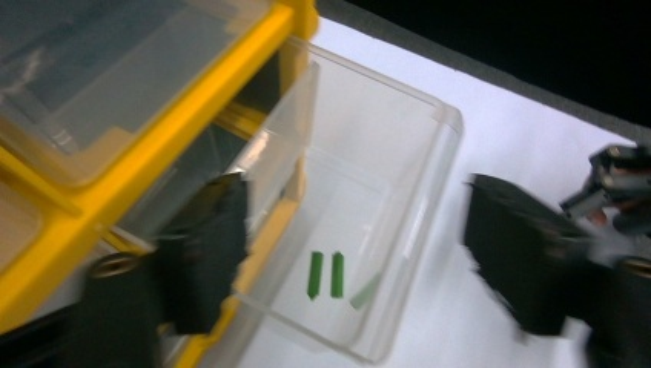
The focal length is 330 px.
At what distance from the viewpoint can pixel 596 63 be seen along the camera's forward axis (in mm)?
1061

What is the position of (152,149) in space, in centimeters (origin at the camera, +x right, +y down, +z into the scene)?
(-5.7, -1.1, 11.0)

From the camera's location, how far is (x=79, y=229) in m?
0.094

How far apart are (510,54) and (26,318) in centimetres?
139.6

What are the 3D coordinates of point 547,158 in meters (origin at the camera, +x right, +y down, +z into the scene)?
(0.272, -0.031, 0.402)

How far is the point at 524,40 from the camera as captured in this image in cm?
110.9

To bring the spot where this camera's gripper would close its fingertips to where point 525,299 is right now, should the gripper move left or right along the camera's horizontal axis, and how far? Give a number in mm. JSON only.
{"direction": "right", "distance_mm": 34}

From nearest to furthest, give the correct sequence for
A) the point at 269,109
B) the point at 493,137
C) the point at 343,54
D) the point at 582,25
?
1. the point at 269,109
2. the point at 493,137
3. the point at 343,54
4. the point at 582,25

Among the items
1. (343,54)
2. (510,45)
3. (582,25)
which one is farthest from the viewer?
(510,45)

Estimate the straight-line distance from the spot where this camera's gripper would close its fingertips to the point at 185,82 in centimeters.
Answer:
7.4

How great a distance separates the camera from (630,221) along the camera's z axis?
0.942 ft

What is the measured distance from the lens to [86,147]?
94mm

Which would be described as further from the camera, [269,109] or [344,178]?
[344,178]

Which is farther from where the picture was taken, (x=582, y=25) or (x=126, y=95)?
(x=582, y=25)

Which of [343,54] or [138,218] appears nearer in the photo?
[138,218]

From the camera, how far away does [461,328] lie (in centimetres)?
29.6

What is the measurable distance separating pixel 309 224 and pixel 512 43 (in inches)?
45.99

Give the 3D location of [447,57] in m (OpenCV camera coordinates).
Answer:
(0.472, -0.482, 1.261)

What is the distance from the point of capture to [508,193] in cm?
8.6

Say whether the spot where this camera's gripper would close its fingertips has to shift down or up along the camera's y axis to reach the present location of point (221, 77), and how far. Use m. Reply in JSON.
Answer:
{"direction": "up", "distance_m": 0.048}

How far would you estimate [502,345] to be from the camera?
0.292 metres

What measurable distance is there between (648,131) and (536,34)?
53.0 centimetres

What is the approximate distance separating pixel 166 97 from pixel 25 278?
0.065 meters

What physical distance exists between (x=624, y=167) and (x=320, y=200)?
0.241 metres

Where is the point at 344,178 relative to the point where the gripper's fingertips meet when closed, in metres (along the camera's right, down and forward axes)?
(0.012, -0.012, 0.246)

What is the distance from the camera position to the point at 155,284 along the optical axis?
6.5cm

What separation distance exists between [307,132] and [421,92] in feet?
0.266
